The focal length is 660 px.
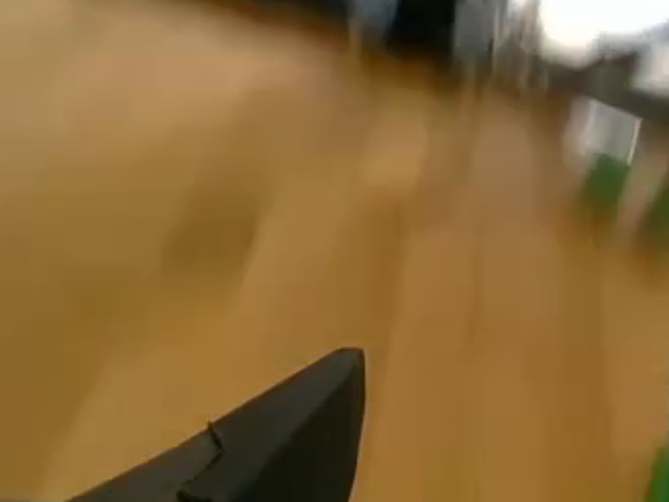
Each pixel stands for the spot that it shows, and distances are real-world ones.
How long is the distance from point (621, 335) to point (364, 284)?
184 millimetres

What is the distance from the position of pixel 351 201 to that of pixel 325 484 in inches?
15.70

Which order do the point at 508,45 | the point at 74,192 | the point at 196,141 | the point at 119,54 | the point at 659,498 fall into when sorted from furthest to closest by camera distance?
1. the point at 508,45
2. the point at 119,54
3. the point at 196,141
4. the point at 74,192
5. the point at 659,498

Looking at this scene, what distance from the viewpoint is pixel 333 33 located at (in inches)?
24.61

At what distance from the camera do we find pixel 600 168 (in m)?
0.558

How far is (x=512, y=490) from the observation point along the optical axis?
345 millimetres

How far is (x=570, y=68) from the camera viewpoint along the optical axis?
23.63 inches

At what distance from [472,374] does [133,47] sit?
36.7cm

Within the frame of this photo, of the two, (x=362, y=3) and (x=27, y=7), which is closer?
(x=27, y=7)

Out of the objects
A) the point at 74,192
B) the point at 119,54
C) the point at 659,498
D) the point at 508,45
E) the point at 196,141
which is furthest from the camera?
the point at 508,45

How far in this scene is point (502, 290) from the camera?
1.459 ft

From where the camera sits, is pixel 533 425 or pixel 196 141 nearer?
pixel 533 425

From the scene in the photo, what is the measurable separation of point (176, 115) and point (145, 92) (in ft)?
0.105

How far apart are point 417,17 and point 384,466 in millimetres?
414

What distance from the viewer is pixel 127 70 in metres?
0.531

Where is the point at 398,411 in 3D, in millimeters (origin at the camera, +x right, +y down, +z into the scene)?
(37, 90, 369)

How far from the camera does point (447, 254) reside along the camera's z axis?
45.9cm

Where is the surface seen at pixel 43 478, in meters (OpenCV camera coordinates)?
(-0.127, 0.102, 0.321)

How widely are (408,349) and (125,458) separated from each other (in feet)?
0.531

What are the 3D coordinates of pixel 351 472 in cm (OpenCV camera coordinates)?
(0.3, 3.3, 9.8)

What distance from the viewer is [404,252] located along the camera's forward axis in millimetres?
453

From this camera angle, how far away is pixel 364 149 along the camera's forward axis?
519 millimetres
